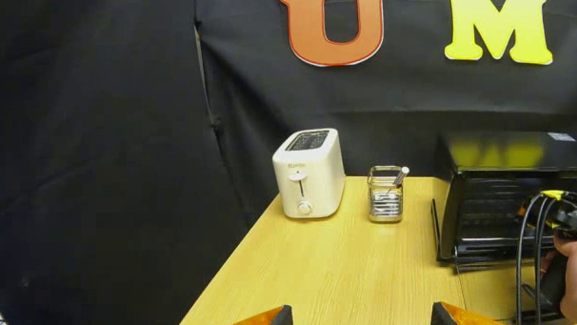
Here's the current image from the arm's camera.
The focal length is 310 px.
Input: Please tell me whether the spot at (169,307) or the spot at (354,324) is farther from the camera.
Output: The spot at (169,307) is more distant.
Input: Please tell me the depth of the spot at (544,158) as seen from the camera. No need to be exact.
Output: 358 millimeters from the camera.
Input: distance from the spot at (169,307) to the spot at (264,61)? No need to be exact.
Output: I'd say 862 millimeters.
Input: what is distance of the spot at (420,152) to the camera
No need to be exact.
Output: The camera is 832 millimeters from the spot at (420,152).
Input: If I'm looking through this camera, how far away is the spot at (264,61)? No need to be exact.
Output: It's 852 millimeters away.
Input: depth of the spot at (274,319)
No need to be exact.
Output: It's roughly 128 millimeters from the lens.
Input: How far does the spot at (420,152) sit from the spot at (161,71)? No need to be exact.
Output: It comes to 781 millimeters.
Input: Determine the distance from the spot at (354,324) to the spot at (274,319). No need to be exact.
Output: Close to 306 millimeters.
